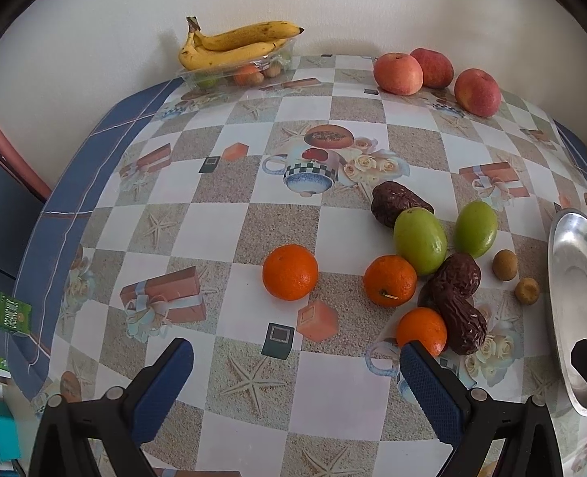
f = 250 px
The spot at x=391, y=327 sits 15.9 cm from the camera.
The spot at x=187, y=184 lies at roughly 25.1 cm from the camera.
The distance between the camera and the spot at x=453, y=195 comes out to 20.4 cm.
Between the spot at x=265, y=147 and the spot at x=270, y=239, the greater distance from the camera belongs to the spot at x=265, y=147.
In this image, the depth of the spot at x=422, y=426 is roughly 11.9 cm.
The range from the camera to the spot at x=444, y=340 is 12.8 cm.
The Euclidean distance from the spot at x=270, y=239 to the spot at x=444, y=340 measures 15.2 cm.
